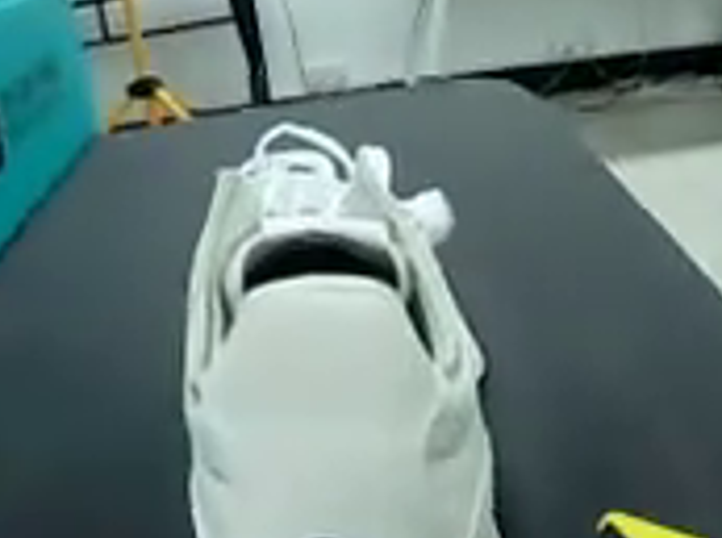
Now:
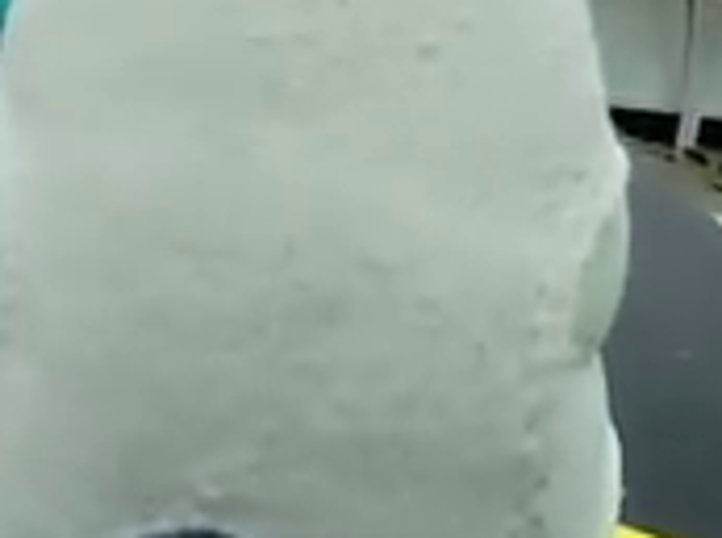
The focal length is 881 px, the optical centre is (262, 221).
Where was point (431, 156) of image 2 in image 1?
[308, 408]
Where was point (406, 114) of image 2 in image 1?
[296, 396]
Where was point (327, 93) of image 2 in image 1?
[266, 394]
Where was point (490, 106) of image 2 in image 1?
[326, 385]
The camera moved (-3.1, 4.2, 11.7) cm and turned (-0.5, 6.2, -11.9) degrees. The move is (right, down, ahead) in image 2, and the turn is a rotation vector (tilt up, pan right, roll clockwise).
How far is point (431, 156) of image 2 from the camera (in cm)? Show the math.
In image 1: (308, 408)
Lens distortion: small
Corrected for the turn = (308, 408) rotated by (0.5, -6.2, 11.9) degrees = (174, 396)
Disparity in x = 174 − 431 = -257 px
Pixels from centre = 174 − 262 = -88 px
Depth = (focal length × move right − pixels from centre × move ahead) / disparity = (881 × (-3.1) − (-88) × 11.7) / (-257) = (-2731.1 − (-1029.6)) / (-257) = -1701.5 / (-257) = 6.6 cm
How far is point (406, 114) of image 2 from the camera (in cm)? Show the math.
In image 1: (296, 396)
Lens distortion: small
Corrected for the turn = (296, 396) rotated by (0.5, -6.2, 11.9) degrees = (165, 382)
Disparity in y = 382 − 114 = 268 px
Pixels from centre = 382 − 221 = 161 px
Depth = (focal length × move down − pixels from centre × move ahead) / disparity = (881 × 4.2 − 161 × 11.7) / 268 = (3700.2 − 1883.7) / 268 = 1816.5 / 268 = 6.8 cm
